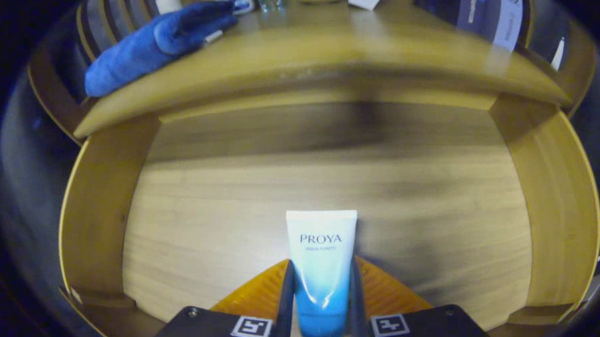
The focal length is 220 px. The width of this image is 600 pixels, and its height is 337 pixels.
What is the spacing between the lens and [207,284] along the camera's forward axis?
0.546 feet

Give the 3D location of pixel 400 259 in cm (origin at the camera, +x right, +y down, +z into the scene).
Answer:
(8.4, 8.9, 15.8)

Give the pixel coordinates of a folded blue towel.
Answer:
(158,44)

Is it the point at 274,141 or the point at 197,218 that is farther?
the point at 274,141

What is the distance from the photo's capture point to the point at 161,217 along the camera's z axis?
21.2 centimetres

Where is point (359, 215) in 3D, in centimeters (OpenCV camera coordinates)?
(5.2, 4.8, 18.6)

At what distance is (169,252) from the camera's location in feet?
0.62

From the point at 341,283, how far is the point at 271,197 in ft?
0.39

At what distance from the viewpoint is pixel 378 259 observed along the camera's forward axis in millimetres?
161

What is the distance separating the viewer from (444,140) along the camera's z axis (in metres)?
0.21

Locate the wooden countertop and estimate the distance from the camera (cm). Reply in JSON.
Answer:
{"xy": [345, 51], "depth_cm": 11.9}

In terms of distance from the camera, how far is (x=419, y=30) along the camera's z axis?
143 millimetres

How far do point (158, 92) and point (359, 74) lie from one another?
143 millimetres

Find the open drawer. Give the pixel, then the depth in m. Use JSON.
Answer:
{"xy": [211, 225], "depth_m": 0.199}

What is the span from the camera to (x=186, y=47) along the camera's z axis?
15.0 cm

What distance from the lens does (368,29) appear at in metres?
0.14

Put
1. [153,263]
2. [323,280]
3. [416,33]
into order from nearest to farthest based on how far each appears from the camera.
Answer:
1. [323,280]
2. [416,33]
3. [153,263]

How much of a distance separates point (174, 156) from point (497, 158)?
1.353ft

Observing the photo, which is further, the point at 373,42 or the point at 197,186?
the point at 197,186

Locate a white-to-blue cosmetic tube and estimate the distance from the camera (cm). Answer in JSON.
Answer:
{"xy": [320, 272], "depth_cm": 11.6}

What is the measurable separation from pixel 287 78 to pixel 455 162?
0.20 m
